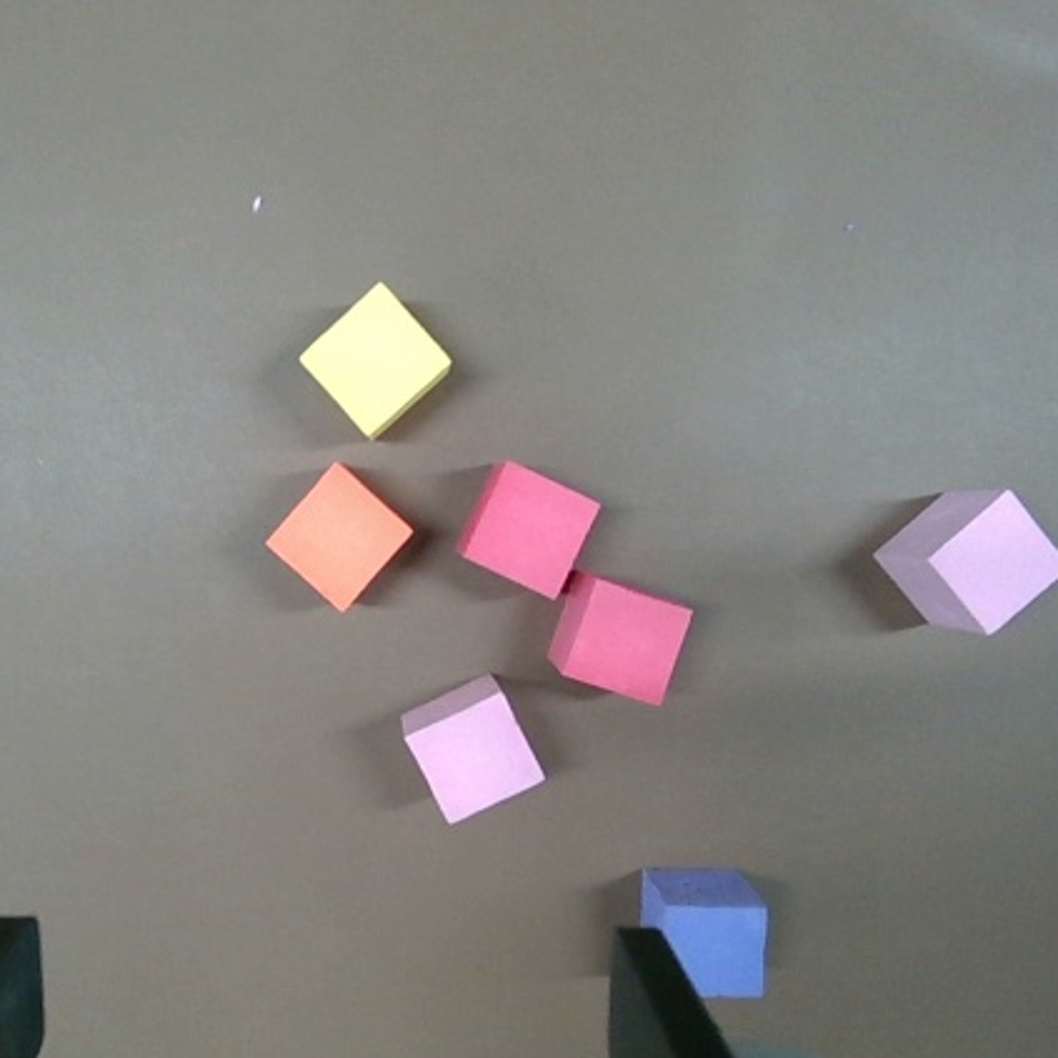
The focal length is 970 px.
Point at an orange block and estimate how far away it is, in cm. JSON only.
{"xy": [338, 536], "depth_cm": 55.3}
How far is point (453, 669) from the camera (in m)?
0.622
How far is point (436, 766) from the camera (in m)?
0.566
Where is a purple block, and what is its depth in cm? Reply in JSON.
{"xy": [466, 739], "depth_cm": 56.4}
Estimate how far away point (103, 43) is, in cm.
57.6
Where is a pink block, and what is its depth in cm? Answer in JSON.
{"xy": [526, 526], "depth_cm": 55.2}
